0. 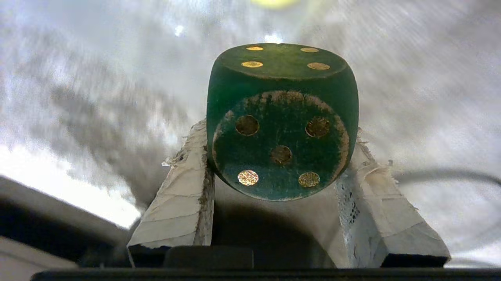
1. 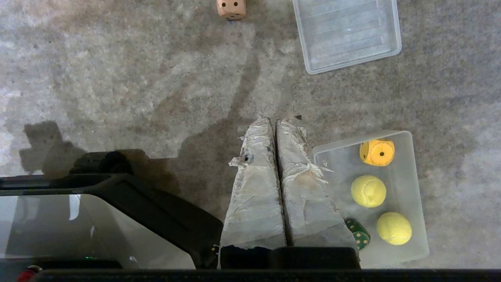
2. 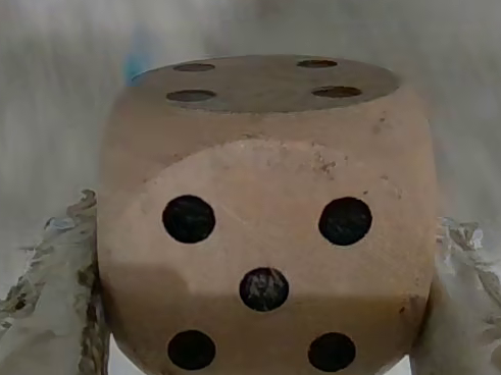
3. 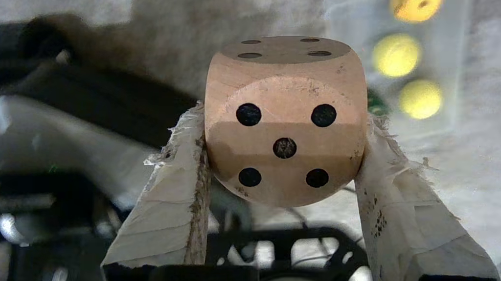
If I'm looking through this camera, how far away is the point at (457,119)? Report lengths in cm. 58.2 cm
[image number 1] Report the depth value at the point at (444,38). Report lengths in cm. 48.2 cm
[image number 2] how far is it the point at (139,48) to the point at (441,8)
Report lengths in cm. 8.8 cm
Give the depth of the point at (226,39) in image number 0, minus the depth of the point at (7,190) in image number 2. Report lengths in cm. 6.6 cm
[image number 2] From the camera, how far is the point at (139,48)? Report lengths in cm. 19.9 cm
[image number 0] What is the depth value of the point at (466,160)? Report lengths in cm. 31.9 cm
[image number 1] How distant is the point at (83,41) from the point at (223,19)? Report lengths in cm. 30.1 cm
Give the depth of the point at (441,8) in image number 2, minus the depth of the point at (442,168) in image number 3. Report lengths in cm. -45.5 cm
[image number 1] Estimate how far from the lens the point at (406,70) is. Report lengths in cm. 49.6 cm
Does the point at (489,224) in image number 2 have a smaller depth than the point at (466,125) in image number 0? yes
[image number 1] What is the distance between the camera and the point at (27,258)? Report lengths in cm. 33.9 cm
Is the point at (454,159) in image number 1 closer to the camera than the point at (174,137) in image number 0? no
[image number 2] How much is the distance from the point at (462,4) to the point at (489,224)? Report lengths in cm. 7.2 cm
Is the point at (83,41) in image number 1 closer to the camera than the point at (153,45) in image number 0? no
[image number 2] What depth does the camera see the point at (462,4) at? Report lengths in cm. 19.7 cm
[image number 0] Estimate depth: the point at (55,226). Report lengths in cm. 87.7 cm
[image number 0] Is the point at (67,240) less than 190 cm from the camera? yes
